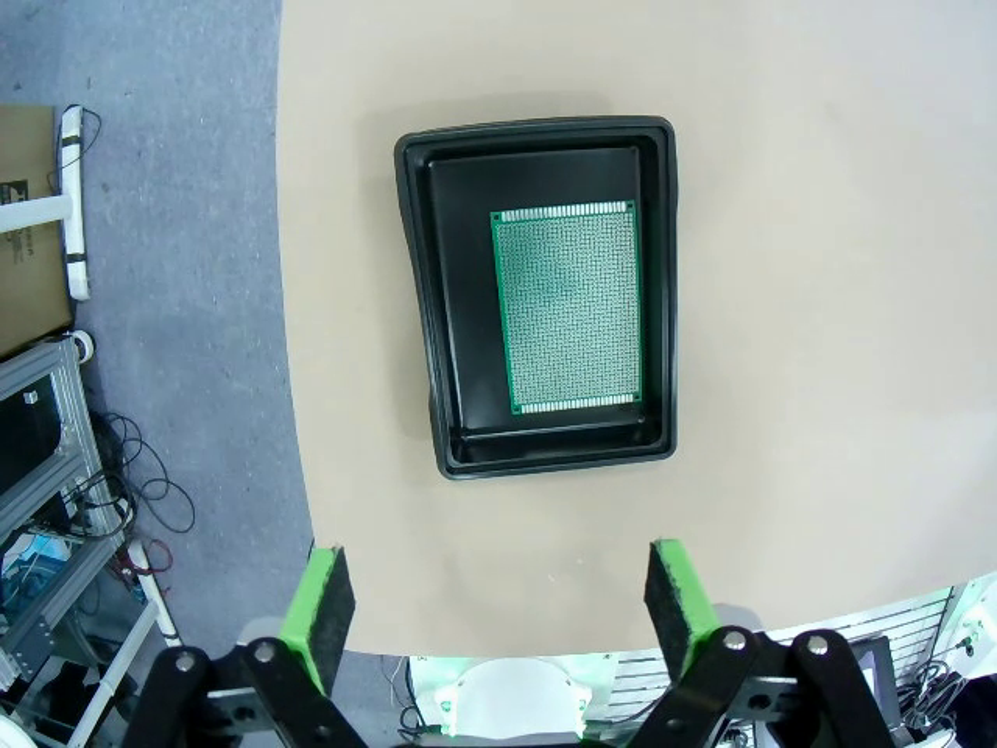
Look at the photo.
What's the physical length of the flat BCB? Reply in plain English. The real-world length of the flat BCB comes to approximately 0.118 m.
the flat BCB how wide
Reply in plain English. The breadth of the flat BCB is about 0.079 m.
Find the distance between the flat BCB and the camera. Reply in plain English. The depth at the flat BCB is 0.314 m.
